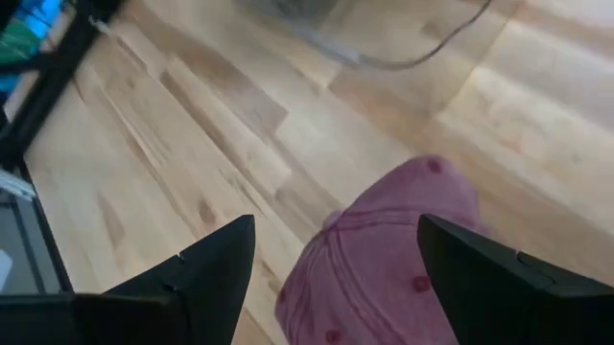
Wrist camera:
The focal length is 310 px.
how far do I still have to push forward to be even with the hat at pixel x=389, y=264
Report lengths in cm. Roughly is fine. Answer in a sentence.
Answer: The remaining forward travel before the fingers are even with the hat at pixel x=389, y=264 is 5 centimeters.
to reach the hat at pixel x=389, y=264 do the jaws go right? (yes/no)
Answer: Yes
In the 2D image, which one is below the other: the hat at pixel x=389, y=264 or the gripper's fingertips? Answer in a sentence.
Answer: The hat at pixel x=389, y=264 appears below the gripper's fingertips in the 2D image.
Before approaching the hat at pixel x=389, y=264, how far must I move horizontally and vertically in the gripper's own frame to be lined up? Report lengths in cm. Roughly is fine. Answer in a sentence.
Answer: The alignment correction needed for the hat at pixel x=389, y=264 in the gripper's frame is 3 centimeters to the right and 5 centimeters down.
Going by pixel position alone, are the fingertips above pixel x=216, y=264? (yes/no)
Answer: Yes.
